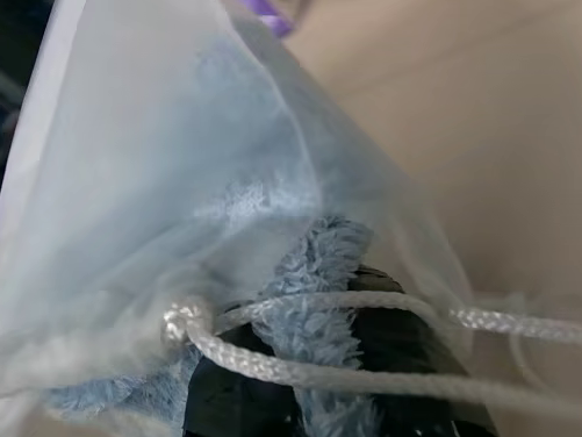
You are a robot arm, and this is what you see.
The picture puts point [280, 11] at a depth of 36cm.
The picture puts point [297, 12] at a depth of 37cm.
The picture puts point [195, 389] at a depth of 6cm.
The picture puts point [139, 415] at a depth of 9cm.
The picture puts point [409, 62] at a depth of 25cm.
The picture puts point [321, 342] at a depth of 6cm.
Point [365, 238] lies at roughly 7cm from the camera.
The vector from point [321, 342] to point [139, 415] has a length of 5cm.
